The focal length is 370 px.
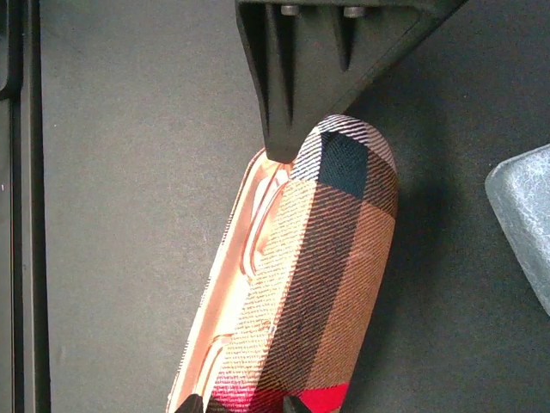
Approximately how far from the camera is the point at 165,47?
0.218 metres

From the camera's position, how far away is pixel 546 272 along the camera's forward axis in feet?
0.440

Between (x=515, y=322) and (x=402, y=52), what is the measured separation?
11.9cm

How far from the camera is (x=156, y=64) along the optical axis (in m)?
0.218

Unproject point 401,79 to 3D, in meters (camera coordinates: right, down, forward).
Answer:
(0.060, -0.060, 0.183)

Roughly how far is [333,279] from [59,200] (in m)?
0.190

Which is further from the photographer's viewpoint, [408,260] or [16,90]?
[16,90]

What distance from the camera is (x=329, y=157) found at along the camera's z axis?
0.361 ft

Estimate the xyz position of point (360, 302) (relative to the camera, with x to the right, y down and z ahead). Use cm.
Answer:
(2.7, 3.1, 12.2)

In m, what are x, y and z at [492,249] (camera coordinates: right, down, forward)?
(0.091, 0.018, 0.164)

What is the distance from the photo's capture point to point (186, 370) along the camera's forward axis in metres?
0.183

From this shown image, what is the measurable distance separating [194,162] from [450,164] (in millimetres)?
126

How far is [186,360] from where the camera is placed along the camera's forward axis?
18.5cm

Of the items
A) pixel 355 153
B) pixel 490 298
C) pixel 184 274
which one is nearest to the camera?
pixel 355 153

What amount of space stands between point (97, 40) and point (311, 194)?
0.206 metres

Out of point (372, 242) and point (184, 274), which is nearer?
point (372, 242)

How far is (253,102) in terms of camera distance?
199 mm

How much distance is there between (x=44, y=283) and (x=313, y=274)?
0.628 feet

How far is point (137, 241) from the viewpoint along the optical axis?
205 millimetres

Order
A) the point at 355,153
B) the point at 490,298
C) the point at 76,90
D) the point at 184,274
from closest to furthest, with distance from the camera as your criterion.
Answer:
the point at 355,153 < the point at 490,298 < the point at 184,274 < the point at 76,90

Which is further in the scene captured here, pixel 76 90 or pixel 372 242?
pixel 76 90

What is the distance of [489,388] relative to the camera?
6.22 inches

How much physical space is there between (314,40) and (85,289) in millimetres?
182
